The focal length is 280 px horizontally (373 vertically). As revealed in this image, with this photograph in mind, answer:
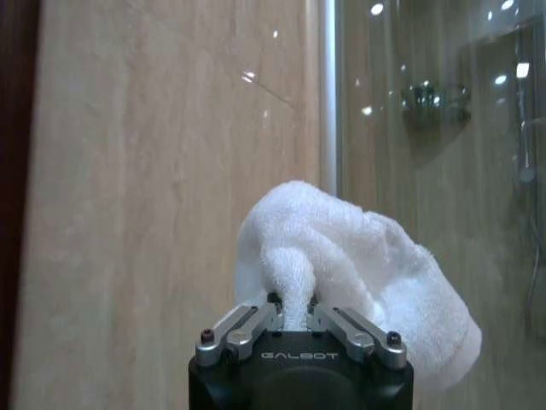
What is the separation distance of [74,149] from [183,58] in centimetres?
16.7

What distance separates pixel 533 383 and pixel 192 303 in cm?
49.6

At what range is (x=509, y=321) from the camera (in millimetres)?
423

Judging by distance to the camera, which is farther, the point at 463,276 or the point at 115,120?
the point at 463,276

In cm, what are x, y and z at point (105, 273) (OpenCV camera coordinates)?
(-18.4, 5.4, 30.2)

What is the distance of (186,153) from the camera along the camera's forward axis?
38.1 centimetres

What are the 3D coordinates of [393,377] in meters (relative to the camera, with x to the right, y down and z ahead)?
(0.049, 0.052, 0.113)

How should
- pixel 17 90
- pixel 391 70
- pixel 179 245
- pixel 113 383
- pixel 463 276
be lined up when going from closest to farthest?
pixel 17 90 < pixel 113 383 < pixel 179 245 < pixel 463 276 < pixel 391 70

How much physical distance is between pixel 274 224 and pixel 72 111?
238mm

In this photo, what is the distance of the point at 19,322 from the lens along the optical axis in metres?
0.245

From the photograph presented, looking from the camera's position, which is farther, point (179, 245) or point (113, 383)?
point (179, 245)

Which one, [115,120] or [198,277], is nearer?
[115,120]

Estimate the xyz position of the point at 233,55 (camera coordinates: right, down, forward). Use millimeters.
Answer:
(-68, -184, 452)

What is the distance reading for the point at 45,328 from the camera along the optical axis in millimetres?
262

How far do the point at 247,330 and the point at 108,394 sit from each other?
261 millimetres

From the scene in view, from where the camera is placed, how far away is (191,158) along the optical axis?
1.267 ft

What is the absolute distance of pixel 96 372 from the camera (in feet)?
0.959

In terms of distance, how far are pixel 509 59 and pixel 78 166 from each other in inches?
24.95

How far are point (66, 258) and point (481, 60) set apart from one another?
2.131 ft

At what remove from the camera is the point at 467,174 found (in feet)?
1.575

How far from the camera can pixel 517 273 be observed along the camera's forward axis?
42.3 cm

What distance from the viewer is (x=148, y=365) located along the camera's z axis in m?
0.332

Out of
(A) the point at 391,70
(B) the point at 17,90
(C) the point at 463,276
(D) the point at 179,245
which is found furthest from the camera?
(A) the point at 391,70
